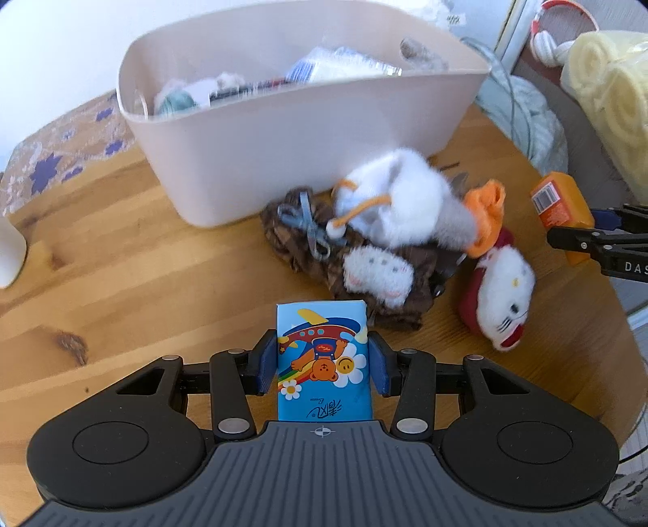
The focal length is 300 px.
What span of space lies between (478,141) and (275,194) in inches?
10.79

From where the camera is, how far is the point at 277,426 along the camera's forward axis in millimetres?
61

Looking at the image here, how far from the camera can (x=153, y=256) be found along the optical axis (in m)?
0.215

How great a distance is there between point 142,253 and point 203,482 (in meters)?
0.218

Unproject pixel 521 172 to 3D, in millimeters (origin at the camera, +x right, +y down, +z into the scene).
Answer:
(250, -115, 304)

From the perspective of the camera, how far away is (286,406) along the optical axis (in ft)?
0.405

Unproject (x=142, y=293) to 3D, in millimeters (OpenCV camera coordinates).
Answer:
(-135, 22, 200)

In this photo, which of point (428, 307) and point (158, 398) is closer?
point (158, 398)

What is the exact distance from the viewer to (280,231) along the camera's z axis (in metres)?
0.194

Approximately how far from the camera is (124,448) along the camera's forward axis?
0.045 meters

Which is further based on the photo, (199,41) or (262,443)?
(199,41)

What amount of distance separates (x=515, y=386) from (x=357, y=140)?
0.576 ft

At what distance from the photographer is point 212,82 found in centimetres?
21.7

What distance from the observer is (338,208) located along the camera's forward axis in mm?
226

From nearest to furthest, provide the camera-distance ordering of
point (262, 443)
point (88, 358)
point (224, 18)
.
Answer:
point (262, 443) → point (88, 358) → point (224, 18)

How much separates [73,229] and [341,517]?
0.315m

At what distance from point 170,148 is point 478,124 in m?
0.380

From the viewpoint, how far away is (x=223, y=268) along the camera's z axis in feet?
0.707

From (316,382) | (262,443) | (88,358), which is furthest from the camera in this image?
(88,358)

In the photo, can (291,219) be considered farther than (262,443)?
Yes

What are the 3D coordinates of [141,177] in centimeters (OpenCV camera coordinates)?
(-17.6, -8.6, 25.2)

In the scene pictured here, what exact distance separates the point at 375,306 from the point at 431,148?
169 mm

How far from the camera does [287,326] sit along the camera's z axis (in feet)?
0.456
